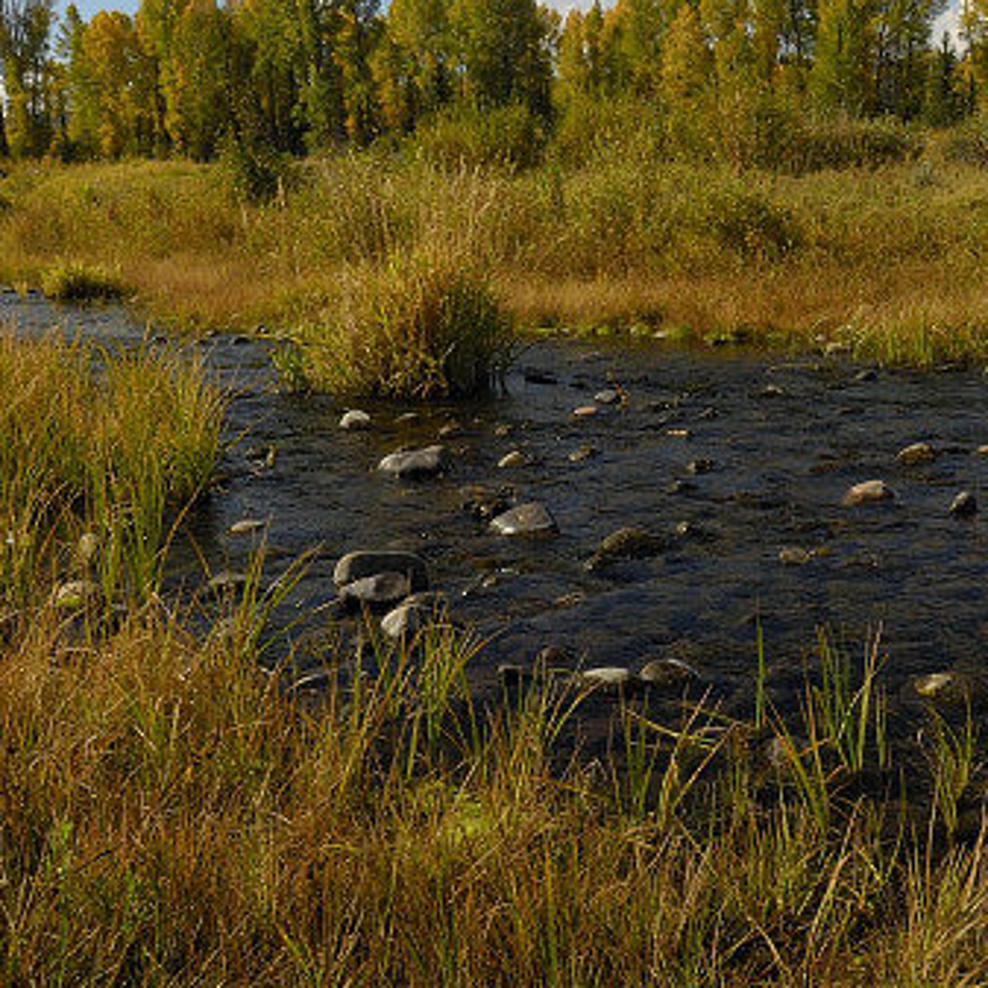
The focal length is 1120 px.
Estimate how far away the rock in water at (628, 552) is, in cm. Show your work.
Edge pixels: (587, 562), (667, 539)
Physical size ~ 39.5 cm
Size in the image = sqrt((667 - 587)**2 + (562 - 539)**2) = 83 px
Distance = focal length * physical size / size in the image = 1120 * 39.5 / 83 = 533.0 cm
